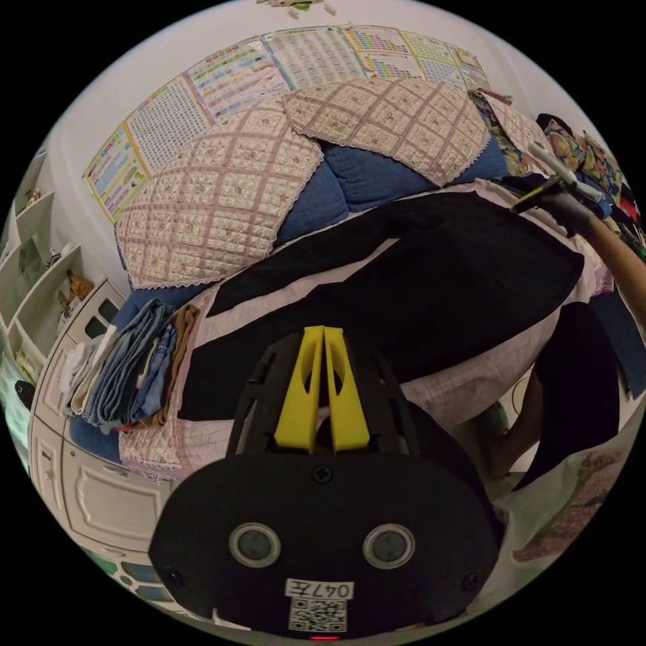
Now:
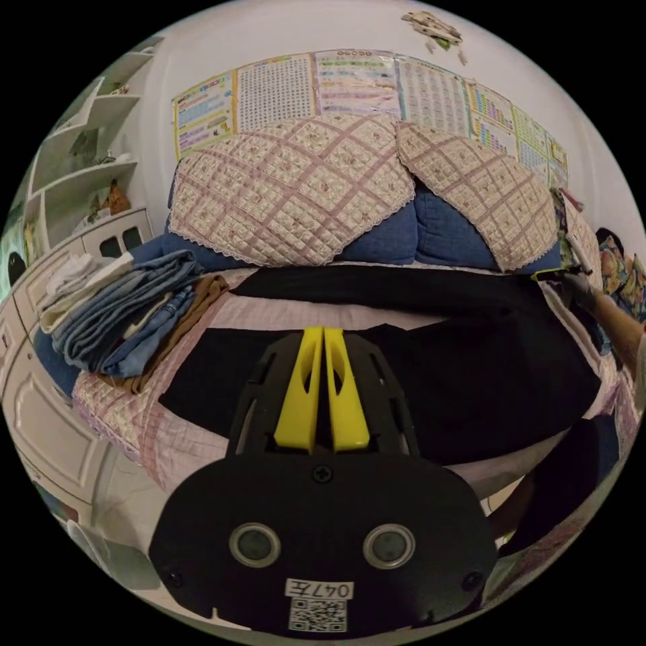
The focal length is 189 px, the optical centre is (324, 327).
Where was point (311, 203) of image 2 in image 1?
[233, 209]
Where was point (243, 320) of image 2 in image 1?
[216, 331]
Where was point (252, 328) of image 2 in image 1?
[223, 334]
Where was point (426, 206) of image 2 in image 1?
[338, 160]
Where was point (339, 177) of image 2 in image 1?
[247, 175]
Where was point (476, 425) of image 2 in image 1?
[415, 342]
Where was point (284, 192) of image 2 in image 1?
[208, 210]
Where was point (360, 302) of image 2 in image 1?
[301, 275]
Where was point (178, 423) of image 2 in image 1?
[196, 426]
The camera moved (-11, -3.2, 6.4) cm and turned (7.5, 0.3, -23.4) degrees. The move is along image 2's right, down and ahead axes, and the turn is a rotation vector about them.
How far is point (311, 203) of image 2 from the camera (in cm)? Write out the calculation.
In image 1: (233, 209)
Lens distortion: too large to triangulate
Estimated depth ≈ 57.2 cm
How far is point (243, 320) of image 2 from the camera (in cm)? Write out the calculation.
In image 1: (216, 331)
Lens distortion: too large to triangulate
Estimated depth ≈ 43.1 cm
